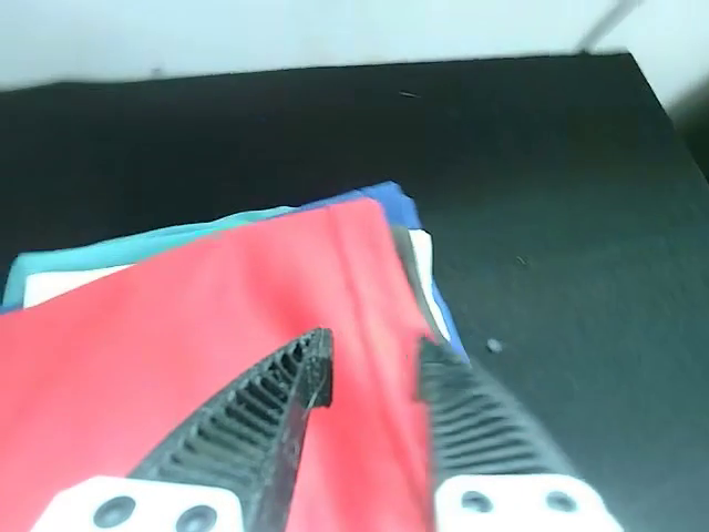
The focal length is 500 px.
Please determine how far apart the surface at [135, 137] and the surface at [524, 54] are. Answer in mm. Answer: About 261 millimeters
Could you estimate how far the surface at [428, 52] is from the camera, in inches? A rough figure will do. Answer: About 13 inches
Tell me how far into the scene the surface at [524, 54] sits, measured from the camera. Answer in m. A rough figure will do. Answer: About 0.35 meters
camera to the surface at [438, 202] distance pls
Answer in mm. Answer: About 293 millimeters
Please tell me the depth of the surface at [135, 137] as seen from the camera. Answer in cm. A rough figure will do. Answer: About 28 centimeters
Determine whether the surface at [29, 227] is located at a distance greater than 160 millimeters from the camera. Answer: Yes
